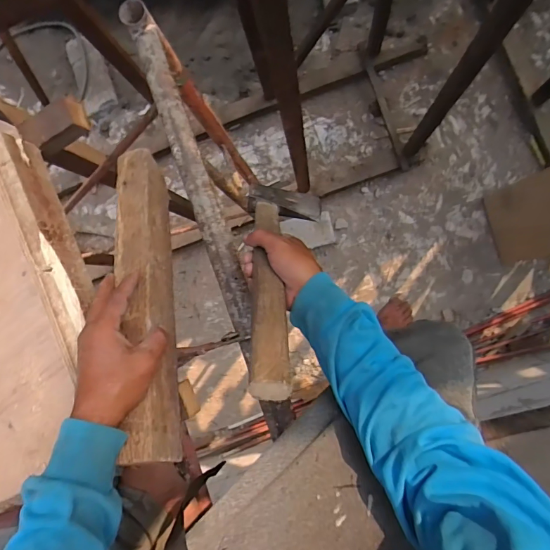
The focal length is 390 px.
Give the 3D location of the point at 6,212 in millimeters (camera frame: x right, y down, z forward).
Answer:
(-291, -68, 429)

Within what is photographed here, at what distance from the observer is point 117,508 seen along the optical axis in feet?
1.126

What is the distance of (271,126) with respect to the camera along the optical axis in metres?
2.524

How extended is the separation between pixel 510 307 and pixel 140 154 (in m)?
2.632

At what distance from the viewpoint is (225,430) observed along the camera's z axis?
2.520 metres

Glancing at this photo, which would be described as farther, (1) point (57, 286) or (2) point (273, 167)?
(2) point (273, 167)

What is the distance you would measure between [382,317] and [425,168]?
1886 mm

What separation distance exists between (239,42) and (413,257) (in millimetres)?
1745

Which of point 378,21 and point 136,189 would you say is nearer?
point 136,189

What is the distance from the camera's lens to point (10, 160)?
1.443ft

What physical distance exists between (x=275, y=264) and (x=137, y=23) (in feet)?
1.475

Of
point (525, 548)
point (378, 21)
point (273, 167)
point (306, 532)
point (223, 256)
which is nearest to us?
point (525, 548)

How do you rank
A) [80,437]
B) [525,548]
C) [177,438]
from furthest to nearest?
[177,438] > [80,437] > [525,548]

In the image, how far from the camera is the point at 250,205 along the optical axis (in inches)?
22.51

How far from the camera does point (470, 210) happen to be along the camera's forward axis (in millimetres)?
2483

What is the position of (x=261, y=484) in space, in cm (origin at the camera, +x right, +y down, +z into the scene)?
(-1.3, 21.3, 39.9)

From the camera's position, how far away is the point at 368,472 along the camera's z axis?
0.403 m

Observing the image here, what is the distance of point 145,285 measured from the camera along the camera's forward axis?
1.466ft

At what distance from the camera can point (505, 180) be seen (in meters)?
2.459

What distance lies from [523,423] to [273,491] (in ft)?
1.120

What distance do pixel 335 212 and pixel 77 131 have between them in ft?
6.921

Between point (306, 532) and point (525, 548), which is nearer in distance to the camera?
point (525, 548)

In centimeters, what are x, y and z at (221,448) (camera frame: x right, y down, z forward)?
(-33.3, 108.8, 247.5)
